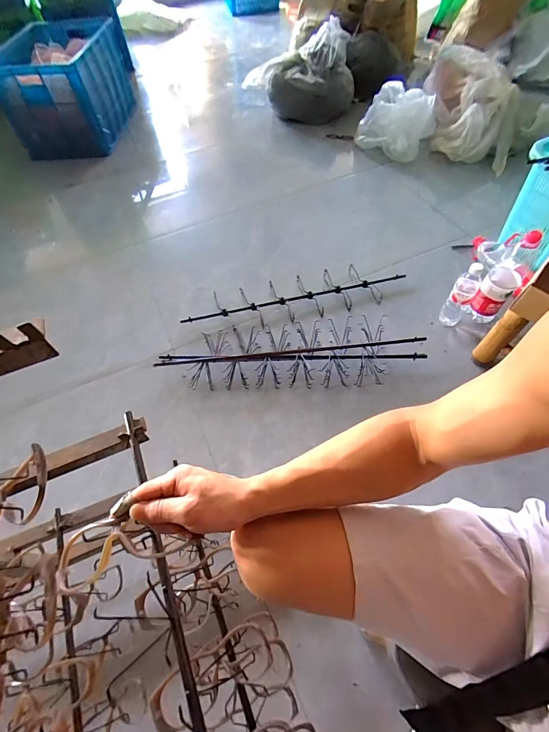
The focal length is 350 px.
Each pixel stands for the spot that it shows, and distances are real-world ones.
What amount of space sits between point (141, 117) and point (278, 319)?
1.49 metres

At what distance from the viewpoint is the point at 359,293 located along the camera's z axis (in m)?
1.05

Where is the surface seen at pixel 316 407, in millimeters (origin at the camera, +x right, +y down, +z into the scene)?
(108, 108, 893)

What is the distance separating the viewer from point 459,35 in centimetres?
180.5

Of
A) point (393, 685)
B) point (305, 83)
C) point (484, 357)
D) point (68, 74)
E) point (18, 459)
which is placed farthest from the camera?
point (305, 83)

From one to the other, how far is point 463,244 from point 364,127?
664 mm

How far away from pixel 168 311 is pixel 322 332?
483mm

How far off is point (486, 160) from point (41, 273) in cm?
188.7

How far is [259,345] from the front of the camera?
38.37 inches

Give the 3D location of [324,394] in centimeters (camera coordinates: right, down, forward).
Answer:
(13.2, 7.6, 90.7)

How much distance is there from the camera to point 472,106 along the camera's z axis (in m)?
1.49

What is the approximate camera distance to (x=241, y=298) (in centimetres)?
108.5

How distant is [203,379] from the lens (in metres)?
0.92

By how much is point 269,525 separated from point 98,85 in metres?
1.91

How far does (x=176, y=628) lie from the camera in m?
0.36

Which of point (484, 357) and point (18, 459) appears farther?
point (484, 357)

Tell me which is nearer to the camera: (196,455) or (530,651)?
(530,651)

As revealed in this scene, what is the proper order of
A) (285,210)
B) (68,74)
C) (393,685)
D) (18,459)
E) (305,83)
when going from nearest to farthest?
(393,685) → (18,459) → (285,210) → (68,74) → (305,83)

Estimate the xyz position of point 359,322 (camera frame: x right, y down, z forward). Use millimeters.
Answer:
(232, -118, 944)

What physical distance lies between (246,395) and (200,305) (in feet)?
1.20

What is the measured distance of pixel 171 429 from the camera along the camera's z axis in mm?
844

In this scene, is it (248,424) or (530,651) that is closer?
(530,651)

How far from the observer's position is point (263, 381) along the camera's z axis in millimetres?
916
